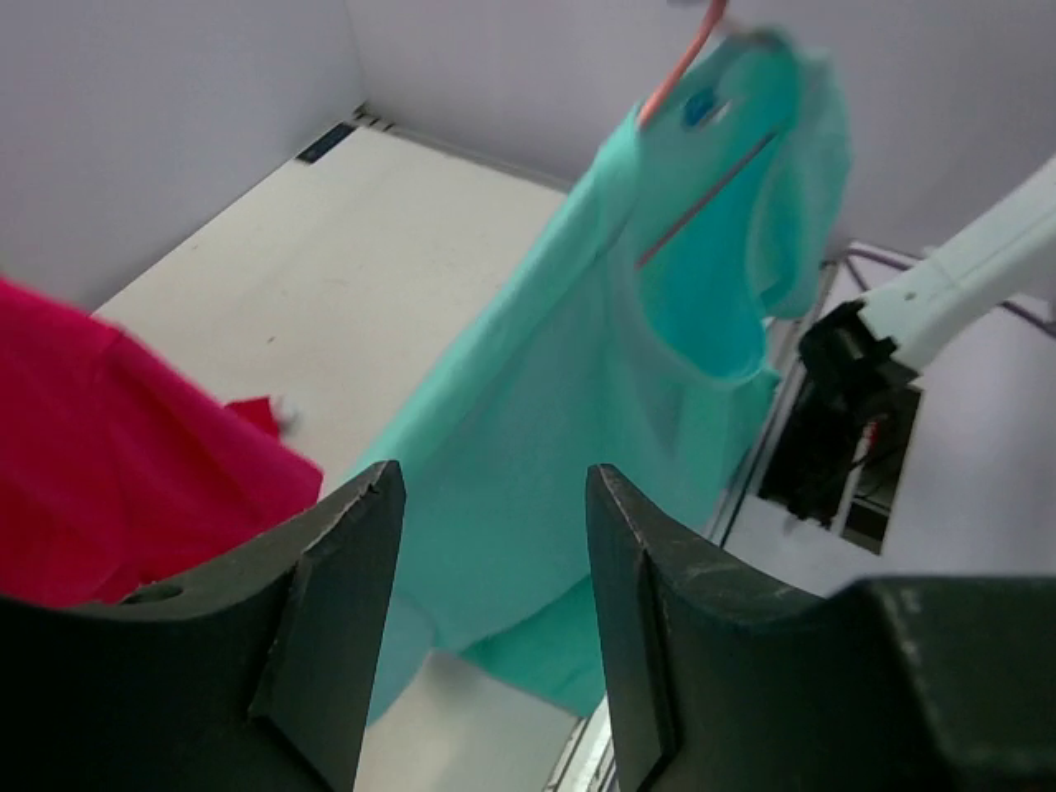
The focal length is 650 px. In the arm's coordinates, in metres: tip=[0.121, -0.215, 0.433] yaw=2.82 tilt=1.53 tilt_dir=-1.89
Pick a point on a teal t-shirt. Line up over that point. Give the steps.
Teal t-shirt: at (518, 386)
Where the gripper would land: (510, 761)
Offset right in the image ≈ 0.005 m
Offset up in the image ≈ 0.068 m
Image right, in the arm's axes = (cos(yaw), sin(yaw)) = (cos(2.82), sin(2.82)) = (-0.949, 0.316)
Image up, in the arm's axes = (-sin(yaw), cos(yaw)) = (-0.316, -0.949)
Move = offset right * image right + offset up * image up = 0.005 * (-0.949, 0.316) + 0.068 * (-0.316, -0.949) = (-0.026, -0.063) m
New position = tip + move = (0.121, -0.215) + (-0.026, -0.063) = (0.095, -0.278) m
Distance to move = sqrt((-0.026)^2 + (-0.063)^2) = 0.068 m
Lined up before moving (within 0.02 m)? 0.068 >= 0.02, so no
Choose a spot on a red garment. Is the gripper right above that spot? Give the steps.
Red garment: at (134, 479)
Where the gripper would land: (510, 761)
Offset right in the image ≈ -0.234 m
Offset up in the image ≈ 0.124 m
Image right, in the arm's axes = (cos(yaw), sin(yaw)) = (cos(2.82), sin(2.82)) = (-0.949, 0.316)
Image up, in the arm's axes = (-sin(yaw), cos(yaw)) = (-0.316, -0.949)
Move = offset right * image right + offset up * image up = -0.234 * (-0.949, 0.316) + 0.124 * (-0.316, -0.949) = (0.183, -0.192) m
New position = tip + move = (0.121, -0.215) + (0.183, -0.192) = (0.304, -0.407) m
Distance to move = sqrt(0.183^2 + (-0.192)^2) = 0.265 m
Lined up (within 0.02 m)? 0.265 >= 0.02, so no
